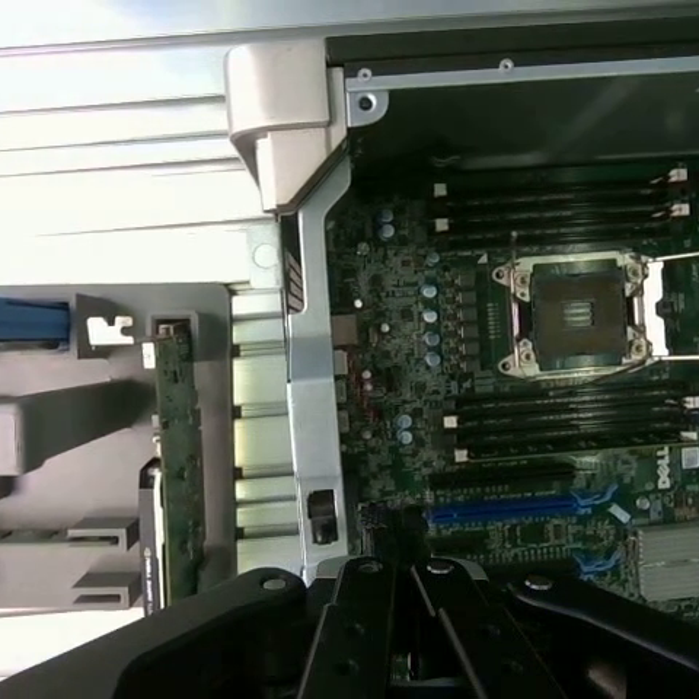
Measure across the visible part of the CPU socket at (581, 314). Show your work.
True span ≈ 8.0 cm
Edges: (511, 319), (640, 311)
Apparent span = √((640 − 511)² + (319 − 311)²) = 129 px
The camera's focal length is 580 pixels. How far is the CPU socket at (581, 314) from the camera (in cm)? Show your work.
Distance = focal length × true span / apparent span = 580 × 8.0 / 129 = 36.0 cm
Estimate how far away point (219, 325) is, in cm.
36.4
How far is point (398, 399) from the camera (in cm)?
35.2
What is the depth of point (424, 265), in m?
0.349
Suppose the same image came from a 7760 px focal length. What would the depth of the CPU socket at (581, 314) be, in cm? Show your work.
Distance = focal length × true span / apparent span = 7760 × 8.0 / 129 = 481.2 cm
